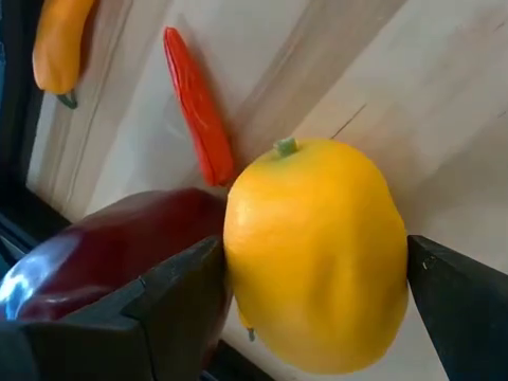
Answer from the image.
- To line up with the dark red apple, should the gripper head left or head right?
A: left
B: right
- A: left
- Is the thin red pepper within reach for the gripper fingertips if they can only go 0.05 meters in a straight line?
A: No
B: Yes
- A: No
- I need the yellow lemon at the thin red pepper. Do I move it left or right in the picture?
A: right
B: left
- B: left
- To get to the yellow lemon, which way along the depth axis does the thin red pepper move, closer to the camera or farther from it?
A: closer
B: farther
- A: closer
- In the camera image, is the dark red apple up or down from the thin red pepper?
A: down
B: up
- A: down
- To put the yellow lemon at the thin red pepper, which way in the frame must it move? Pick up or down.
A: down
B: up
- B: up
